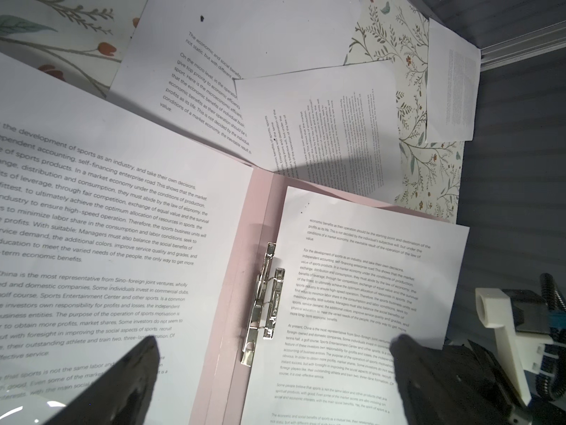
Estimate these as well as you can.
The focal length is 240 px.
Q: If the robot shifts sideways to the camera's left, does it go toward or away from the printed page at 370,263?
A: Away from.
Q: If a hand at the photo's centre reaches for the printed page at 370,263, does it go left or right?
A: Right.
